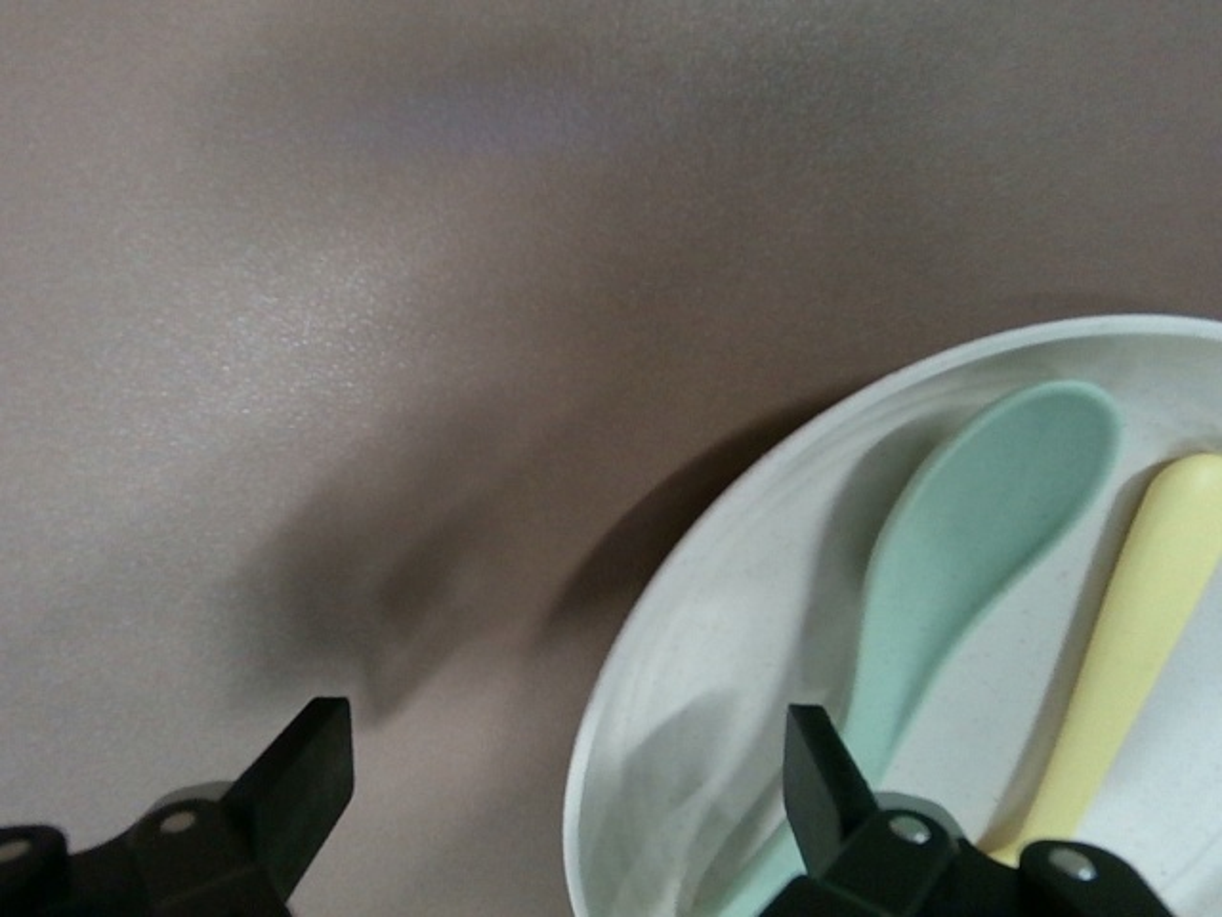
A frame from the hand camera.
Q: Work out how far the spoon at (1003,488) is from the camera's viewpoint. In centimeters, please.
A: It's roughly 14.1 centimeters from the lens.
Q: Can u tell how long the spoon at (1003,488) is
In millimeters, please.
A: I'd say 73 millimeters.
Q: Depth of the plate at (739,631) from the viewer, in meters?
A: Its depth is about 0.160 meters.
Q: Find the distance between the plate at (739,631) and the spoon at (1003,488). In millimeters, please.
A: Around 60 millimeters, point to point.
